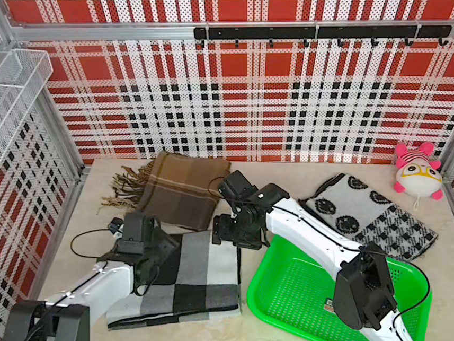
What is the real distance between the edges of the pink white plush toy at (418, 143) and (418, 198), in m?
0.197
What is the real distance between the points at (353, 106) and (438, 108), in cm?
24.7
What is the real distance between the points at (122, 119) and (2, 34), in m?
0.353
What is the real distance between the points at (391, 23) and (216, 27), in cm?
41.6
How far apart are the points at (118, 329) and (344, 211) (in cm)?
65.0
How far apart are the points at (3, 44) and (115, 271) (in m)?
0.656
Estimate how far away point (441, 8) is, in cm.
89.5
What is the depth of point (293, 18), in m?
0.916
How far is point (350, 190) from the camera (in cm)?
111.5
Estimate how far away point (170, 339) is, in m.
0.891
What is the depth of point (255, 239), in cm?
90.2
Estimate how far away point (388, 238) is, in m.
1.012
